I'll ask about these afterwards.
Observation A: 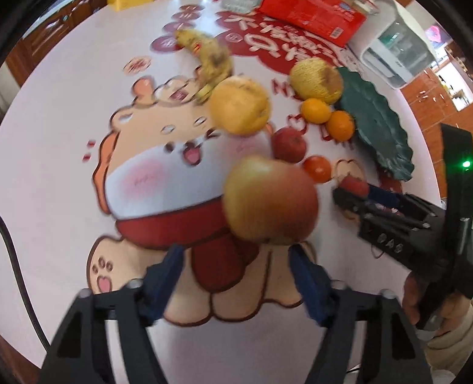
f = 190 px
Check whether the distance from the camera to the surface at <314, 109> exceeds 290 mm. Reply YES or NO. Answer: NO
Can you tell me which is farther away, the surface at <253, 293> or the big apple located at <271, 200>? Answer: surface at <253, 293>
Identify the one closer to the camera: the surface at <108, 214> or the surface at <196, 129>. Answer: surface at <108, 214>
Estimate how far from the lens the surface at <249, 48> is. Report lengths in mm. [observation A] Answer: 229
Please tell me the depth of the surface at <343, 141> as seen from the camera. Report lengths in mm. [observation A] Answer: 218
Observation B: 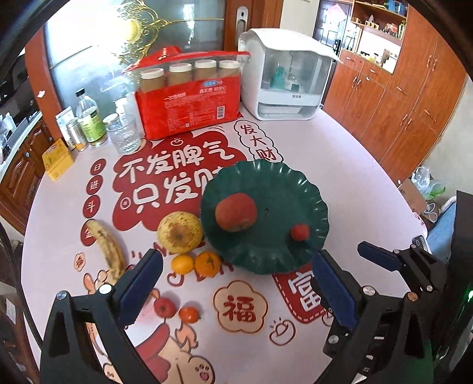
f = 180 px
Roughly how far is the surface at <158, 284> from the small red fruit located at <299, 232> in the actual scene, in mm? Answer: 248
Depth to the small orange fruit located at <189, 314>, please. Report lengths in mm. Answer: 213
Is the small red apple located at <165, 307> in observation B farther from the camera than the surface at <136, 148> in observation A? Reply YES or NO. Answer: YES
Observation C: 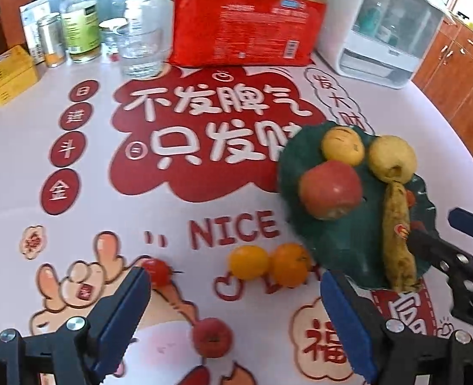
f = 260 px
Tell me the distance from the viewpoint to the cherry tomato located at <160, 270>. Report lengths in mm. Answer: 207
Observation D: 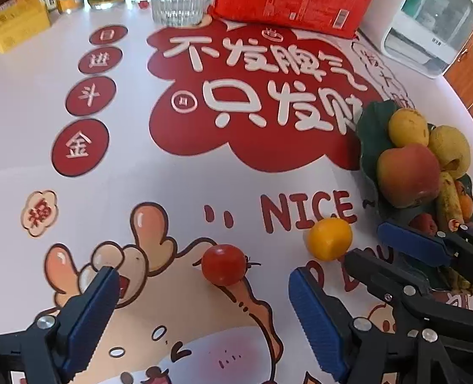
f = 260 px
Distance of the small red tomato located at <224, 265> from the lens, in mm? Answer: 153
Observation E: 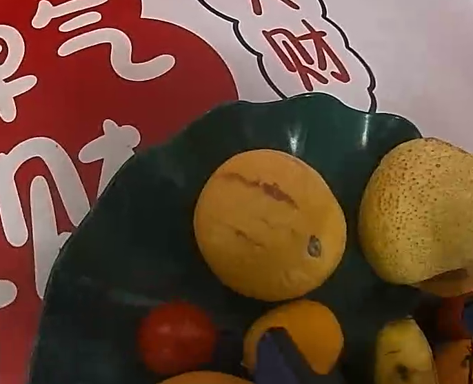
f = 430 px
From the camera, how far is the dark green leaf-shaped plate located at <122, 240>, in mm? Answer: 148
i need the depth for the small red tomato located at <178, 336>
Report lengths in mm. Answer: 135
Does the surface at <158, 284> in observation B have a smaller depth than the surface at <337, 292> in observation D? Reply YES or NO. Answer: NO
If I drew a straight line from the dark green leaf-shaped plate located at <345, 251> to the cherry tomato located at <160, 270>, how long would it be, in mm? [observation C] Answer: 185
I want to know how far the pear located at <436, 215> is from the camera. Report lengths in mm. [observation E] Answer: 139
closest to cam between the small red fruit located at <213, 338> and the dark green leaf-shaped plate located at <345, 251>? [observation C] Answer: small red fruit
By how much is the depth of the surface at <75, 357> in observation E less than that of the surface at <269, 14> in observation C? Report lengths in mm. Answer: 234
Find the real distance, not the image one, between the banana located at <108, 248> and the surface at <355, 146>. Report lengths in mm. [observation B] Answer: 745
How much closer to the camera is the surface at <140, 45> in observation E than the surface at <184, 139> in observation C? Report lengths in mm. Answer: 106
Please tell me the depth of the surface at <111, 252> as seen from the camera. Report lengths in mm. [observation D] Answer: 160
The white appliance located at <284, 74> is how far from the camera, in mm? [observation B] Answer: 413
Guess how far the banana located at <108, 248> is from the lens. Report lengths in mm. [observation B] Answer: 241
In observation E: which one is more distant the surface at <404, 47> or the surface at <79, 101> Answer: surface at <404, 47>
